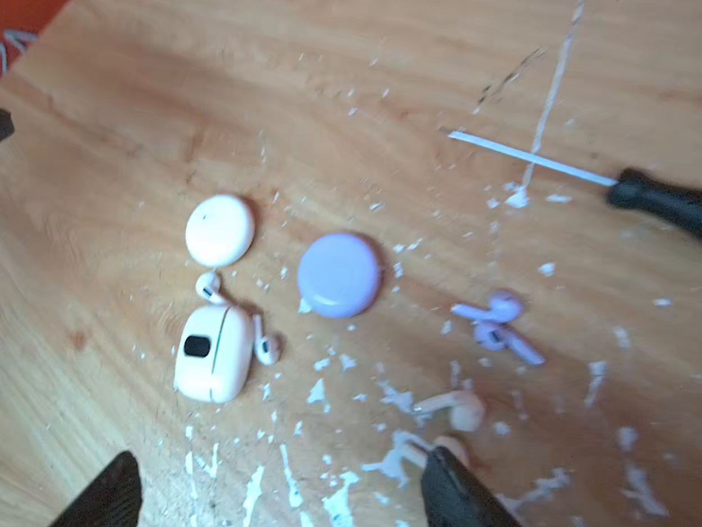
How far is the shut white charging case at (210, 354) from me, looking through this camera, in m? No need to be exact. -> 0.21
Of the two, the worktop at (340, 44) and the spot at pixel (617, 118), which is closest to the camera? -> spot at pixel (617, 118)
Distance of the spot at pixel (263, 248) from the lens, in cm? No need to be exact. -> 26
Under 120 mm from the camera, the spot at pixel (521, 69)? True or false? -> False.
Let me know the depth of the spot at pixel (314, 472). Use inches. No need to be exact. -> 8
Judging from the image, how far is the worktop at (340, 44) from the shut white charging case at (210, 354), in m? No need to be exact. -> 0.26
